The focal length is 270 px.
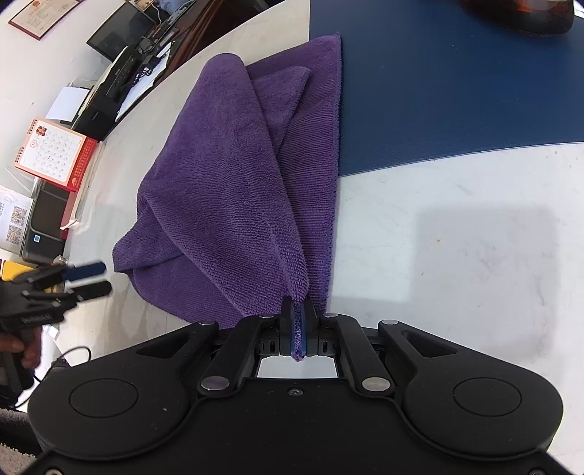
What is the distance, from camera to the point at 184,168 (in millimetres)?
267

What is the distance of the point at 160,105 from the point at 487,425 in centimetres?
59.7

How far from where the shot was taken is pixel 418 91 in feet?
0.522

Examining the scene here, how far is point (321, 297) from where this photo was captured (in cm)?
15.9

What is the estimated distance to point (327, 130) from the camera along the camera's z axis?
191 millimetres

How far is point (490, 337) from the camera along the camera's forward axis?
10.3 cm

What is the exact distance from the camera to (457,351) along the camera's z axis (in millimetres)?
65

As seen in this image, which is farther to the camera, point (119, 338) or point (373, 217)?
point (119, 338)

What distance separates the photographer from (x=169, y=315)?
23.6cm

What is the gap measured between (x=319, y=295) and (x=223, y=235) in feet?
0.298

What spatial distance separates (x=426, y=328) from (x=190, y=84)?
478mm

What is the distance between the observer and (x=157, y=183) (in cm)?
28.0

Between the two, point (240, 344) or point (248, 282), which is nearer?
point (240, 344)

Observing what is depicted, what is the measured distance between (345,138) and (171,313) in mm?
210

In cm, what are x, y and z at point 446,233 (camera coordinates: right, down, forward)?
(8.0, -0.5, 13.0)

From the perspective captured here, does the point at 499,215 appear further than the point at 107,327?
No

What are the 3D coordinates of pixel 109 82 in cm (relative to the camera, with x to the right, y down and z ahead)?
(-69.9, -60.2, 71.2)

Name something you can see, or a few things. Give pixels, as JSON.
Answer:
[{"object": "desk calendar", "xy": [54, 154]}]
